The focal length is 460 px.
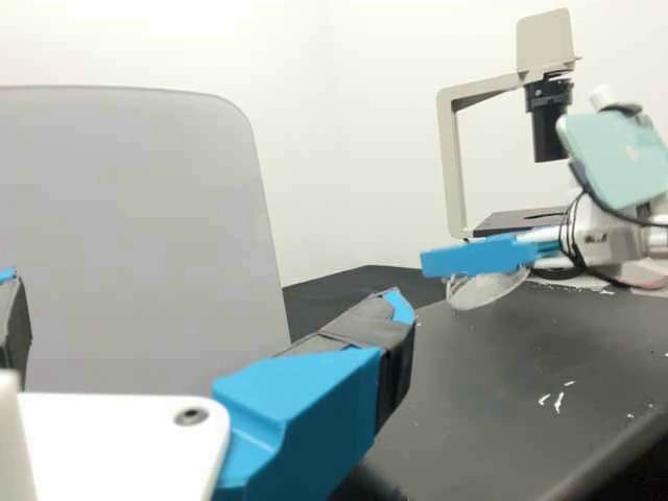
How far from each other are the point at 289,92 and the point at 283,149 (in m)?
0.14

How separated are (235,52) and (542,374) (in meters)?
0.99

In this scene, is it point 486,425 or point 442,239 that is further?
point 442,239

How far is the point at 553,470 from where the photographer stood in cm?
18.4

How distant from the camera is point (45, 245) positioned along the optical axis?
11.42 inches

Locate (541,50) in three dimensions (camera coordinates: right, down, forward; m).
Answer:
(0.227, -0.219, 0.513)

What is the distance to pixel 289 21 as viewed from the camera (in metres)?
1.13

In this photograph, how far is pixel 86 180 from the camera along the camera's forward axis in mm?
303

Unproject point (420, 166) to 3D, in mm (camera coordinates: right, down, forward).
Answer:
(199, -193, 1051)

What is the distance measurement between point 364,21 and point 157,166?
0.93 m

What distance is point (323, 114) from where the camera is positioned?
119.2 cm

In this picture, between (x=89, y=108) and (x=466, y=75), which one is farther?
(x=466, y=75)

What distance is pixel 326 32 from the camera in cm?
120.2

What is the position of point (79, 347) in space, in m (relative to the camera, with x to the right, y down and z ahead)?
(-0.159, 0.060, 0.299)

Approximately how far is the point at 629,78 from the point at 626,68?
1.6 centimetres

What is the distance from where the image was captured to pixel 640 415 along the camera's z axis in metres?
0.21

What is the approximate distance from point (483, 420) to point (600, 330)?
0.433ft

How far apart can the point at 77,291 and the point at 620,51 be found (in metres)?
0.80

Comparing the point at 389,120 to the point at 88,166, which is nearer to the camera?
the point at 88,166

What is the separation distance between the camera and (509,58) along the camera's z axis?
2.803 feet

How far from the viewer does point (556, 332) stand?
0.31 meters

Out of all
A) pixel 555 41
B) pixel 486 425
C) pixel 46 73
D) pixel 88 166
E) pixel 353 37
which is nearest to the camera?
pixel 486 425

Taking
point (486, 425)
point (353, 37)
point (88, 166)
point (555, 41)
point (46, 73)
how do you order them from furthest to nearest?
point (353, 37) → point (46, 73) → point (555, 41) → point (88, 166) → point (486, 425)
